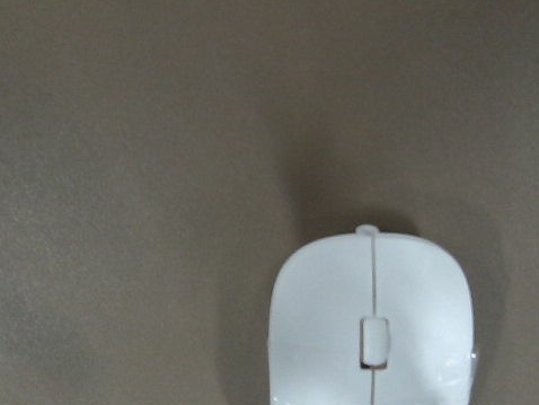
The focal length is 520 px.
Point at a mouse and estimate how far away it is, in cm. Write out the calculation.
Position in the image: (370, 342)
Edge pixels: (268, 358), (474, 358)
Span in pixels = 474 - 268 = 206 px
Real span ~ 5.8 cm
Depth = focal length * real span / span in pixels = 520 * 5.8 / 206 = 14.6 cm
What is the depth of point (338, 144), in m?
0.137
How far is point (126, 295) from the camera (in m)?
0.157
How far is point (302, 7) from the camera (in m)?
0.121
